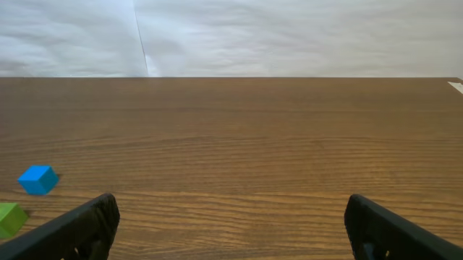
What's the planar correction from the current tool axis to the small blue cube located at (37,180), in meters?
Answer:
0.244 meters to the left, 0.118 meters down
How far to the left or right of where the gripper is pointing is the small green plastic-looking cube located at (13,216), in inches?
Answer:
9.3 inches to the left
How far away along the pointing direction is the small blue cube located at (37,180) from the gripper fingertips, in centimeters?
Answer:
15.3 centimeters
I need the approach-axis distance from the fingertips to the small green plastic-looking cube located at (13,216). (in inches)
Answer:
4.1 inches
